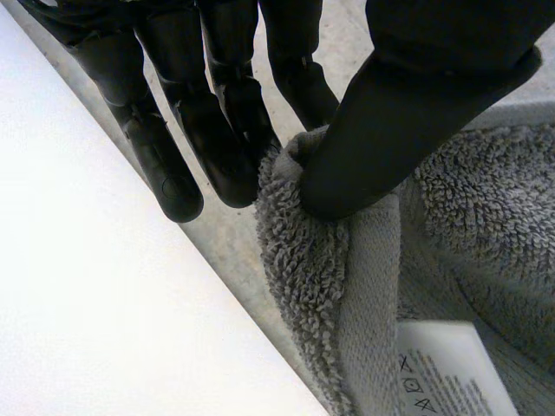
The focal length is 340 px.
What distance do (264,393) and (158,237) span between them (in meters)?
0.367

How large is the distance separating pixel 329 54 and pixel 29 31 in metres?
0.697

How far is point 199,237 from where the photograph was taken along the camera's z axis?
0.744 metres

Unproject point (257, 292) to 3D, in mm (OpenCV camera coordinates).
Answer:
(-46, 176, 732)

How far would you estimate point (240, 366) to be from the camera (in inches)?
25.57

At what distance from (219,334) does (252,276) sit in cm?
13.4

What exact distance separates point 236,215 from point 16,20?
2.279 feet

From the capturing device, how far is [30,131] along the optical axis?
64.8 cm

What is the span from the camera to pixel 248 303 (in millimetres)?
735

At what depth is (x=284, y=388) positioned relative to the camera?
665 mm

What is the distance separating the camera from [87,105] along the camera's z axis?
767 millimetres

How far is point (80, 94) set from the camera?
0.769 metres

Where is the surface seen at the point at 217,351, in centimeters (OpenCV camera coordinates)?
(-11.5, 26.4, 63.7)

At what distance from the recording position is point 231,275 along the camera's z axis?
0.737 metres

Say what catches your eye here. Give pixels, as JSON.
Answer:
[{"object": "white tabletop", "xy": [88, 302]}, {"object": "white care label", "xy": [447, 367]}, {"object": "flat woven hem band", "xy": [369, 295]}, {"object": "towel", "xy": [468, 199]}]
